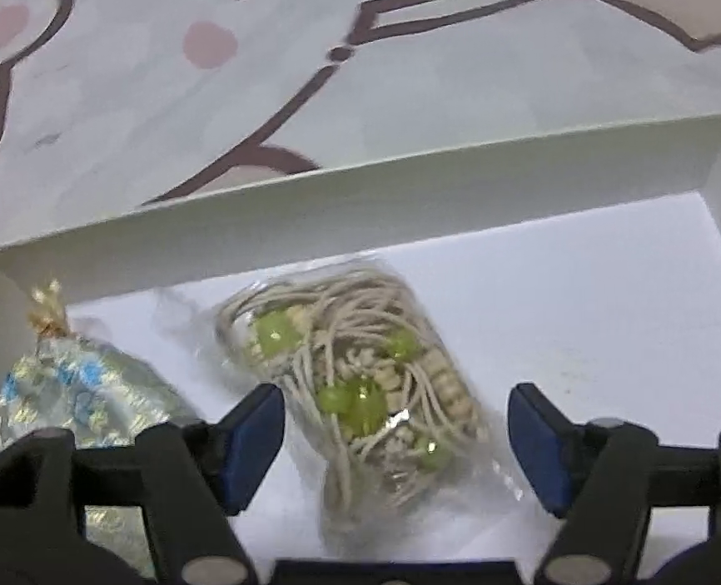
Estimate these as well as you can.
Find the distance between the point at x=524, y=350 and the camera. 226 millimetres
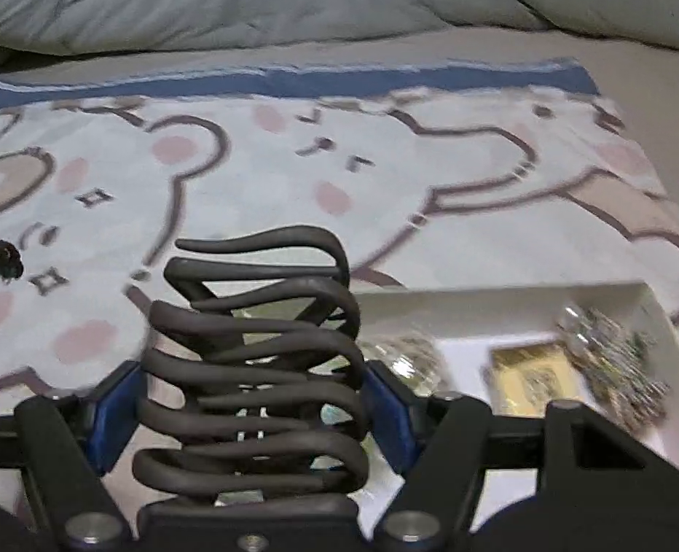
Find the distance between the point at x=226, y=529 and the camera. 56 millimetres
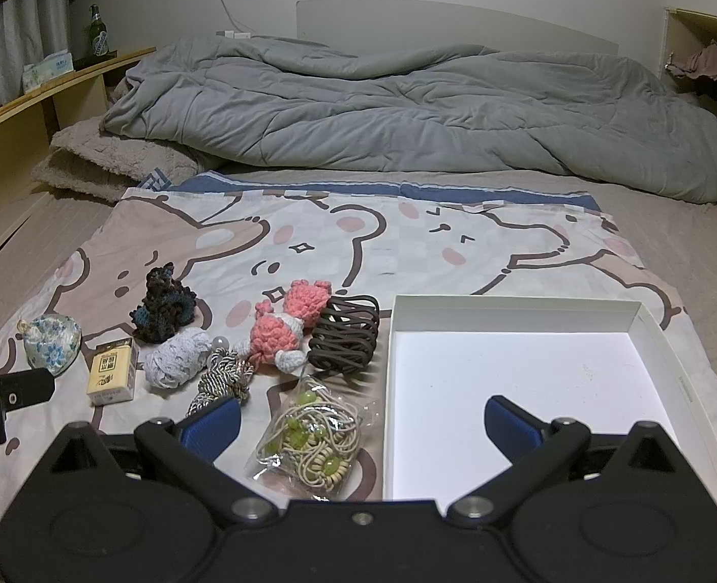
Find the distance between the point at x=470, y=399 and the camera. 344 millimetres
